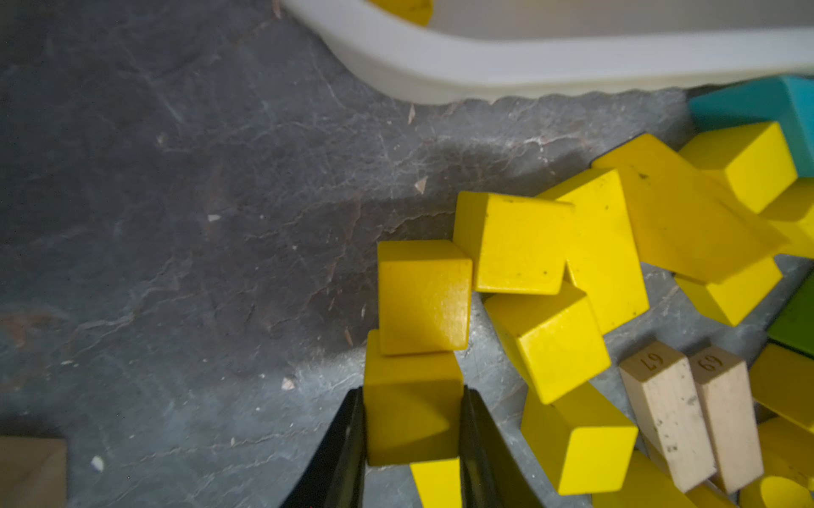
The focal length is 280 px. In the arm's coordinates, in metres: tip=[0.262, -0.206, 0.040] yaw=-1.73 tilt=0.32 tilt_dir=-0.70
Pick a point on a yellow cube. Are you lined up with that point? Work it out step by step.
Yellow cube: pixel (411, 418)
Spot straight below the gripper: (410, 407)
Error right in the image: about -0.002 m
Error up in the image: about 0.007 m (measured in the arm's xy plane; from this camera angle, the point appears below the landing spot)
Image right, in the arm's axes = (cos(yaw), sin(yaw)) = (cos(-1.73), sin(-1.73)) = (-0.159, -0.987)
Image up, in the arm's axes = (-sin(yaw), cos(yaw)) = (0.987, -0.159)
Move = error right * image right + error up * image up = -0.002 * (-0.159, -0.987) + 0.007 * (0.987, -0.159) = (0.007, 0.001) m
Target = tip + move = (0.262, -0.206) + (0.007, 0.001) = (0.269, -0.205) m
Length of the move = sqrt(0.007^2 + 0.001^2) = 0.007 m
Lined up (within 0.02 m)? 0.007 < 0.02, so yes
